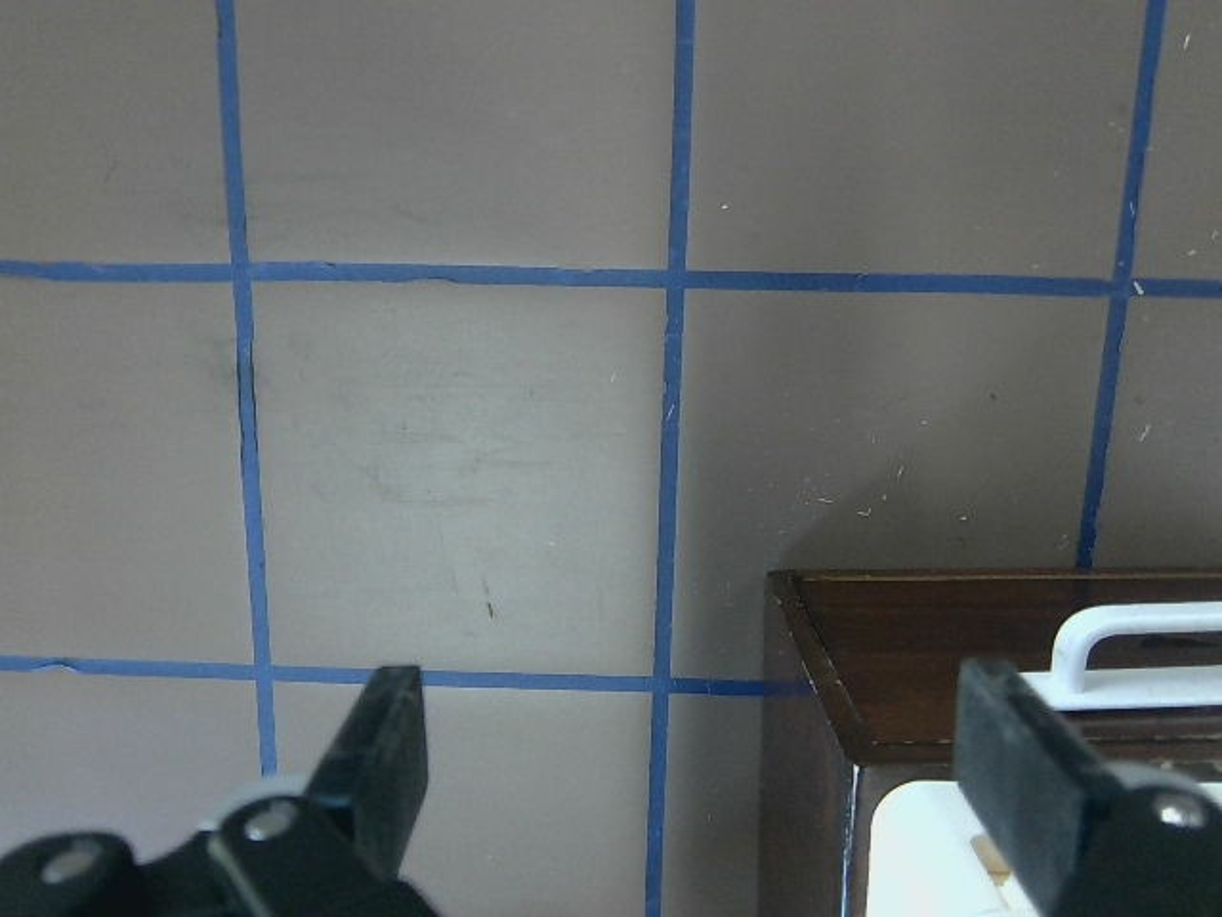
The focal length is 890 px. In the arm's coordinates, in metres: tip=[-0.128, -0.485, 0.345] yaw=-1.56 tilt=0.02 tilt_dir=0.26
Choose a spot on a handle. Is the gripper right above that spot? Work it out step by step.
Handle: pixel (1186, 686)
Where the gripper would land: (664, 412)
Gap right in the image ≈ 0.205 m
Gap up in the image ≈ -0.092 m
Image right, in the arm's axes = (cos(yaw), sin(yaw)) = (cos(-1.56), sin(-1.56)) = (0.011, -1.000)
Image up, in the arm's axes = (-sin(yaw), cos(yaw)) = (1.000, 0.011)
Move = gap right × image right + gap up × image up = 0.205 × (0.011, -1.000) + (-0.092) × (1.000, 0.011) = (-0.090, -0.206) m
Target = tip + move = (-0.128, -0.485) + (-0.090, -0.206) = (-0.218, -0.691) m
Length of the move = √((-0.090)² + (-0.206)²) = 0.225 m
Lined up (within 0.02 m)? 0.225 ≥ 0.02, so no
